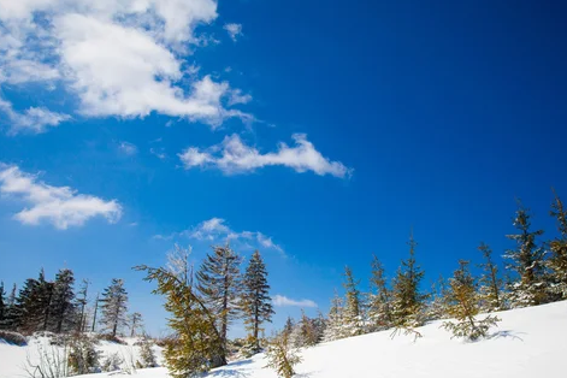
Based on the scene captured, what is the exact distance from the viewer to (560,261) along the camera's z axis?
34.5 feet

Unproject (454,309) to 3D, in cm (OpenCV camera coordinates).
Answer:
(530, 374, 888)

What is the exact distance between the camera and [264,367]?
32.7 feet

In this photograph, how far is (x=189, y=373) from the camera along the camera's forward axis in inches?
412

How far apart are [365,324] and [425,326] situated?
10.6 metres

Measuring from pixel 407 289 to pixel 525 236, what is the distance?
35.8 ft

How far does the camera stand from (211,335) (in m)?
11.8

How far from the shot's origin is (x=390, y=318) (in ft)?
67.3

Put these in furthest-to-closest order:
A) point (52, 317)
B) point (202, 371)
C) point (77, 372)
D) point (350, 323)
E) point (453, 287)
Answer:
point (52, 317) > point (350, 323) > point (77, 372) > point (202, 371) > point (453, 287)

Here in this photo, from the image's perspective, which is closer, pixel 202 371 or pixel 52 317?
pixel 202 371

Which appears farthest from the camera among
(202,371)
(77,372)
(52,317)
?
(52,317)

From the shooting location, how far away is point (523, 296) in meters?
18.9

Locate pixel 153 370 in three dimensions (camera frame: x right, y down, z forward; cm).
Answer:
(-552, 774, 1267)

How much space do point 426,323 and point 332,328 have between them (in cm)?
1923

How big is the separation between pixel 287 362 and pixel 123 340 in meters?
45.3

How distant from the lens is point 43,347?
3030cm

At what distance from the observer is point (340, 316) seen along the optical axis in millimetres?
31455

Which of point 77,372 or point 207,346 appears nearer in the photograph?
point 207,346

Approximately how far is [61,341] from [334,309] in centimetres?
2979

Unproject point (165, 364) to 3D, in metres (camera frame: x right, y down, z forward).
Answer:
(-4.35, 6.50, 10.99)

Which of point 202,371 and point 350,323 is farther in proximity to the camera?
point 350,323

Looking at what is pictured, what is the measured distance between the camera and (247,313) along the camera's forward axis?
27991 millimetres

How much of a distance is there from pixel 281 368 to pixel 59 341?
3511 cm
